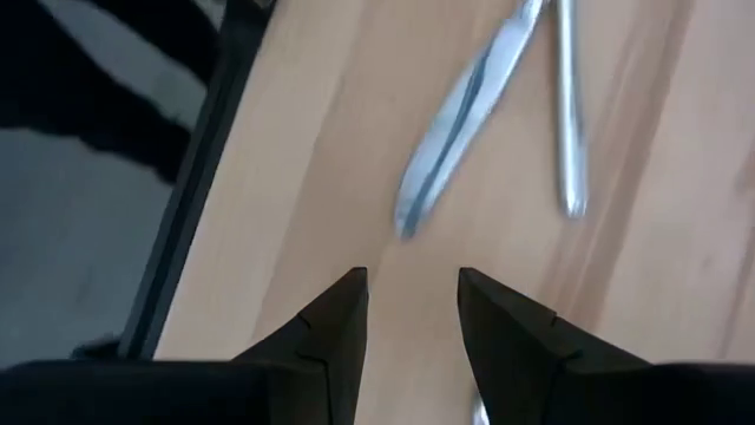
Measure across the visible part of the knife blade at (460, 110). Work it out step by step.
Actual size: about 1.9 cm
Endpoints: (444, 101), (482, 123)
Apparent size = sqrt((482 - 444)^2 + (123 - 101)^2) = 44 px
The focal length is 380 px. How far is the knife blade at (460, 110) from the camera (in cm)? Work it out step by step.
Distance from the camera = focal length * actual size / apparent size = 380 * 1.9 / 44 = 16.4 cm
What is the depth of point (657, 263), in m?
0.154
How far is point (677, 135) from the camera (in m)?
0.156
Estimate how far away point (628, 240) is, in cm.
15.6
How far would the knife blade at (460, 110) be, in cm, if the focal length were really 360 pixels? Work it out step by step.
Distance from the camera = focal length * actual size / apparent size = 360 * 1.9 / 44 = 15.5 cm
